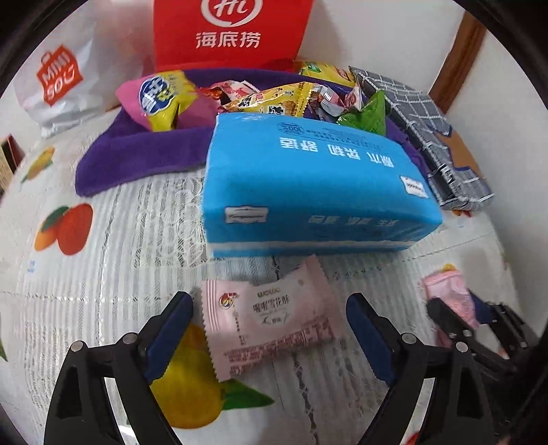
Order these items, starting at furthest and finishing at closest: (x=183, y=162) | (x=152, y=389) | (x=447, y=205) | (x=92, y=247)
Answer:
(x=447, y=205)
(x=183, y=162)
(x=92, y=247)
(x=152, y=389)

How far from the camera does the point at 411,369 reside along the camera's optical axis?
4.9 centimetres

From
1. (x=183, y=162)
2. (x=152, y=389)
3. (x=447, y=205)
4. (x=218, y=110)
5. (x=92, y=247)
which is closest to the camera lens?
(x=152, y=389)

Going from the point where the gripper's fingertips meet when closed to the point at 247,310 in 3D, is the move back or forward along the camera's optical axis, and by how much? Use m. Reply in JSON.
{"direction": "back", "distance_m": 0.031}

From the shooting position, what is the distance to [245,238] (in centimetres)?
10.8

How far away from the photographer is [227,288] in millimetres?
105

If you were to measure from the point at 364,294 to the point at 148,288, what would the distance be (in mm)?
145

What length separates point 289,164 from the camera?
9.9cm

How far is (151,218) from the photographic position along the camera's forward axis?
0.455 feet

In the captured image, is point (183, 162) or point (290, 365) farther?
point (183, 162)

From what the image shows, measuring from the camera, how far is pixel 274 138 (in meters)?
0.107

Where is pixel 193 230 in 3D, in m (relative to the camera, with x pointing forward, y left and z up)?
(0.139, 0.053, 0.005)

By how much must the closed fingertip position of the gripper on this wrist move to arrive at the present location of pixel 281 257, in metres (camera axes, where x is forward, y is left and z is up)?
(0.008, -0.007, 0.022)

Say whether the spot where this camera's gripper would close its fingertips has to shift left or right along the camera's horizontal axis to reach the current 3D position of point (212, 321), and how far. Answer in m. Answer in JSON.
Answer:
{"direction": "left", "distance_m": 0.029}

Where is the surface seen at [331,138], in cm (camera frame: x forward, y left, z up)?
(11.8, -3.8, 6.3)

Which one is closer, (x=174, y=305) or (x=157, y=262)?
(x=174, y=305)

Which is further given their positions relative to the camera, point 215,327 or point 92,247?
point 92,247

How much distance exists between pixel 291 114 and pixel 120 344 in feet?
0.684

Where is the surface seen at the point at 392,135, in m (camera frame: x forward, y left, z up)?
(0.209, -0.154, 0.130)

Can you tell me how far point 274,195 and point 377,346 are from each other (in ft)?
0.259

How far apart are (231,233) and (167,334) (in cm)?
5.7

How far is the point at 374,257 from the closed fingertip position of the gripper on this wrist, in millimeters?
87

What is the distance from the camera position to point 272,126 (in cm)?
11.3

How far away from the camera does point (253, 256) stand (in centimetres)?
13.3

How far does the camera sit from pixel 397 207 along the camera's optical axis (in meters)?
0.103

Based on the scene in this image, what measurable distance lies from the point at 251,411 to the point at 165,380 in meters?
0.051

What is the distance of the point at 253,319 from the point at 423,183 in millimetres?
147
